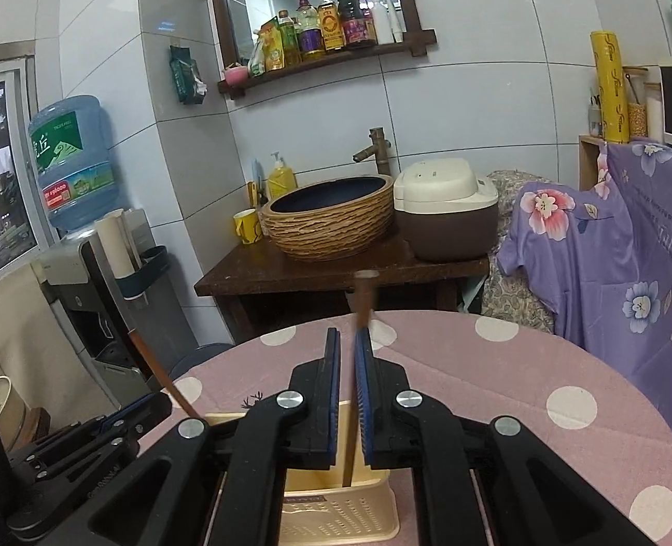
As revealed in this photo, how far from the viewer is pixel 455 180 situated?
0.583 m

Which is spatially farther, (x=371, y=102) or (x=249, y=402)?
(x=371, y=102)

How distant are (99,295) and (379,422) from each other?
904 millimetres

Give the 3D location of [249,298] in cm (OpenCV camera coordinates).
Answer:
(-25.9, 7.8, 92.6)

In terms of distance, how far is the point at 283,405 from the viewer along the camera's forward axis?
0.078 meters

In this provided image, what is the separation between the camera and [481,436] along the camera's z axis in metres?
0.066

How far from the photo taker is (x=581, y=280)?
1.752 feet

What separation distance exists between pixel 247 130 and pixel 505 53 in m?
0.975

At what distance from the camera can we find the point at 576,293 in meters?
0.546

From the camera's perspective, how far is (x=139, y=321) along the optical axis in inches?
32.65

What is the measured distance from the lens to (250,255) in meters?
0.982

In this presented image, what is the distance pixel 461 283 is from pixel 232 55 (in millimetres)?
1088

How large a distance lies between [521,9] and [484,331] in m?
1.069

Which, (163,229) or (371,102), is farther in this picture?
(371,102)

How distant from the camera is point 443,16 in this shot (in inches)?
29.39

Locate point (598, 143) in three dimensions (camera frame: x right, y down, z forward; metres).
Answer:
(0.834, -0.400, 0.695)

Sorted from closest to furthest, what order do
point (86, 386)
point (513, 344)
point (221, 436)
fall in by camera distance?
1. point (221, 436)
2. point (513, 344)
3. point (86, 386)

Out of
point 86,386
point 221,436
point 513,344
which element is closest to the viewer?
point 221,436

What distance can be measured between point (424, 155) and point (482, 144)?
208mm

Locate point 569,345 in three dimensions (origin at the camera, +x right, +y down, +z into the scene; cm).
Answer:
(33.6, 11.0, 36.4)

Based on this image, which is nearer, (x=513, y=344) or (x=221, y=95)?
(x=513, y=344)

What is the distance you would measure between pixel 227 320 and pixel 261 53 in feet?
2.956

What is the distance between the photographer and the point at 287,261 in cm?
87.7
